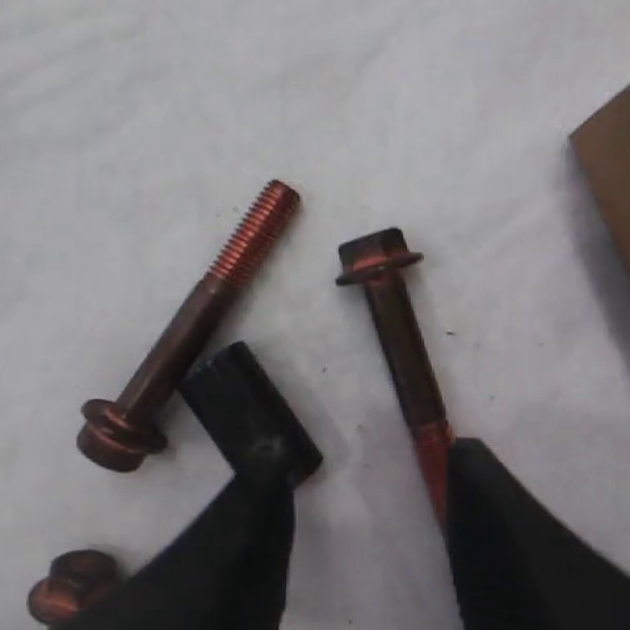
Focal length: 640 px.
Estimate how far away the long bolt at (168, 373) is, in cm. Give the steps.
True size ~ 7.0 cm
Edge pixels: (95, 462), (283, 234)
Size in pixels = sqrt((283 - 95)**2 + (462 - 234)**2) = 296 px
Depth = focal length * true size / size in pixels = 640 * 7.0 / 296 = 15.1 cm
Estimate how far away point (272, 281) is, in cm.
16.8
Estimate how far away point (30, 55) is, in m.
0.168
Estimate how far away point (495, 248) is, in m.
0.168
